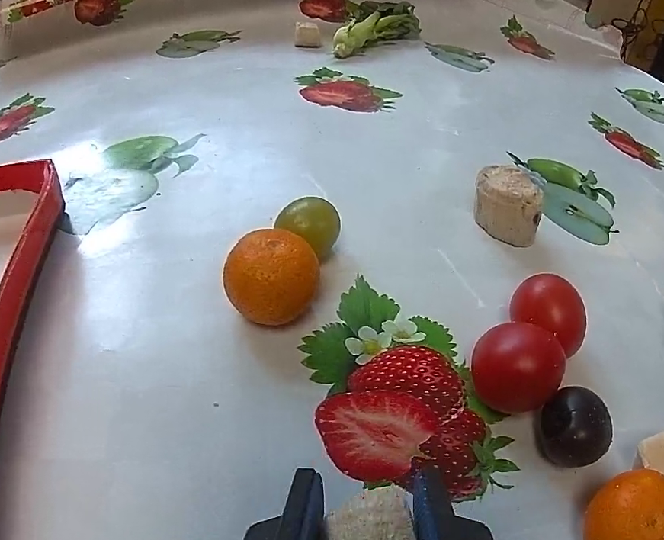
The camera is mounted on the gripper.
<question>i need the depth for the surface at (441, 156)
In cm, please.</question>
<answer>roughly 27.8cm</answer>
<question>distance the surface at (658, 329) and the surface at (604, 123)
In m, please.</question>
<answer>roughly 0.282m</answer>
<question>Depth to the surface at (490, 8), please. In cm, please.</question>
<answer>roughly 54.4cm</answer>
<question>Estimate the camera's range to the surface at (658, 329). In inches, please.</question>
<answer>roughly 7.6in</answer>
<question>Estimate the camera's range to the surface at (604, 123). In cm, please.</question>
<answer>roughly 39.0cm</answer>
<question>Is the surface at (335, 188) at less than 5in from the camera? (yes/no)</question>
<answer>no</answer>
